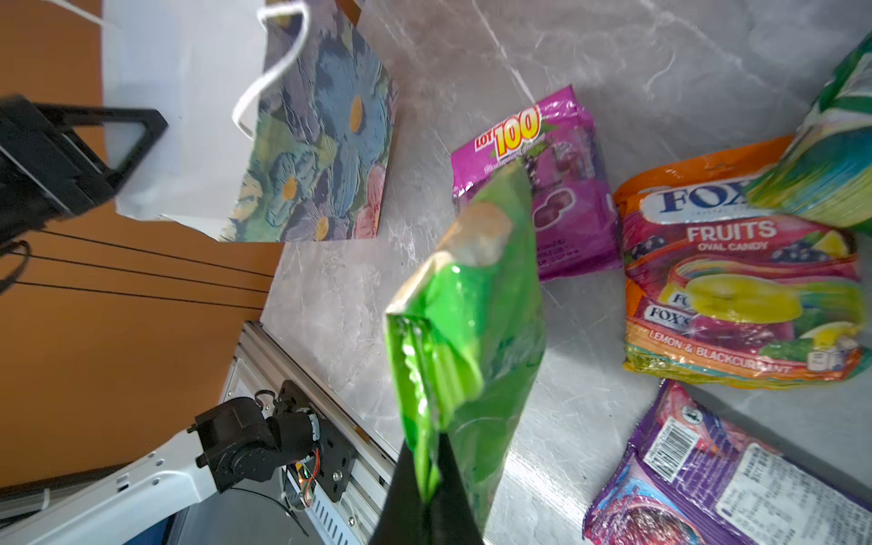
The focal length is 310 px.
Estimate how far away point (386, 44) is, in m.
0.568
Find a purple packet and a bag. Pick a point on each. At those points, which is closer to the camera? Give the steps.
Purple packet: pixel (546, 135), depth ~ 27.5 cm
Bag: pixel (746, 301), depth ~ 19.6 cm
Comparison: 19.6 < 27.5
Closer: bag
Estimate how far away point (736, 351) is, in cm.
19.7
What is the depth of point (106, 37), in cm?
23.9
